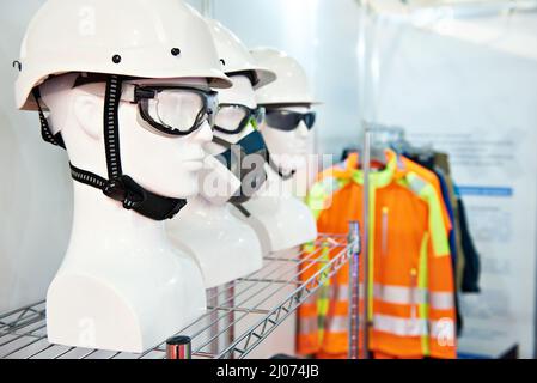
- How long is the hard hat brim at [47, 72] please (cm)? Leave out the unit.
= 28.1
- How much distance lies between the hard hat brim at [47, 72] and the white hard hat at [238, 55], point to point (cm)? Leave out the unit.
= 33.8
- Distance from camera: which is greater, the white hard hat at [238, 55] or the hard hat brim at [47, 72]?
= white hard hat
